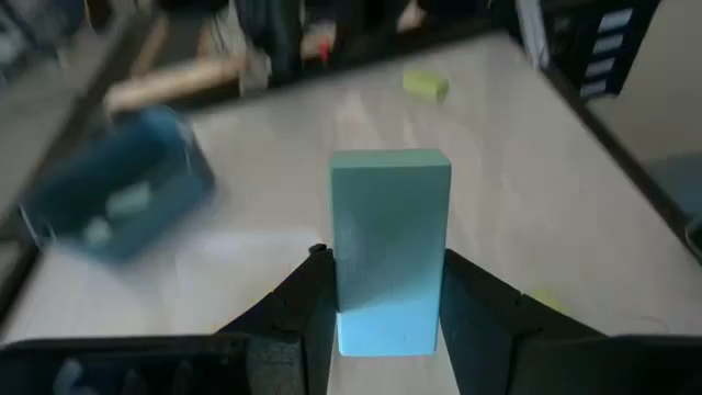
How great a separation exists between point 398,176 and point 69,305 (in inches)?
19.66

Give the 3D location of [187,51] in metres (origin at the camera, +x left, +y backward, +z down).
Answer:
(1.323, -2.788, -1.185)

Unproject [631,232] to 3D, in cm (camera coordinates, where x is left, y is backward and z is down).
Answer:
(-25.5, -32.4, 2.9)

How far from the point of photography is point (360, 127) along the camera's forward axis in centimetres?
49.8

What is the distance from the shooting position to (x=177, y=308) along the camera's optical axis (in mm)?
381

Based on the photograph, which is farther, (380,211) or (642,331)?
(642,331)

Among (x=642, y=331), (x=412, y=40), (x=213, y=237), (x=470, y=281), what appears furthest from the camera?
(x=412, y=40)

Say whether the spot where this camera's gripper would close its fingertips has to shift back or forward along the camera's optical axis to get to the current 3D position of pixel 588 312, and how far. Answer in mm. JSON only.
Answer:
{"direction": "forward", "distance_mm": 181}

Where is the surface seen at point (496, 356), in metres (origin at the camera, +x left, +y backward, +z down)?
(-0.027, -0.067, 0.030)

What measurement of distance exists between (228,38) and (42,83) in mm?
2991

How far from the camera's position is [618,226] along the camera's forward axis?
329mm

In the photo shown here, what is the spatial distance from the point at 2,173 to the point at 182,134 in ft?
8.902

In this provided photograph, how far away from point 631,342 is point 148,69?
10.858ft

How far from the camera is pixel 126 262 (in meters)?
0.439

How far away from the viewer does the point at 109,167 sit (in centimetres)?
49.3

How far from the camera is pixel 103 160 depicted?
48.6 cm

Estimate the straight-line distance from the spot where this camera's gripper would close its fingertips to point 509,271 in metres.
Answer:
0.259

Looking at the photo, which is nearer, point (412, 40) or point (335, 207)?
point (335, 207)

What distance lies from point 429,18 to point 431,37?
5.9 centimetres

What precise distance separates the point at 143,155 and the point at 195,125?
0.349 ft

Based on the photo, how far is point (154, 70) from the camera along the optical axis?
106.27 inches

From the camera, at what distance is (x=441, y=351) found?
0.297 metres

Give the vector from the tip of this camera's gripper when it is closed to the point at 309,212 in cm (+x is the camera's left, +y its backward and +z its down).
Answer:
(6.3, -31.4, -0.5)

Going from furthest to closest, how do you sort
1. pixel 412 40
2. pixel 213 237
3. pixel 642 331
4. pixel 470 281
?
pixel 412 40, pixel 213 237, pixel 642 331, pixel 470 281

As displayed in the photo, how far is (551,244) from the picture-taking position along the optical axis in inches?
13.12

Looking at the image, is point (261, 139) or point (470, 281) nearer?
point (470, 281)

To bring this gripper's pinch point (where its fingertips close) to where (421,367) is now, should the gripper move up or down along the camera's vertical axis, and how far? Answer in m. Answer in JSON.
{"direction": "down", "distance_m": 0.119}
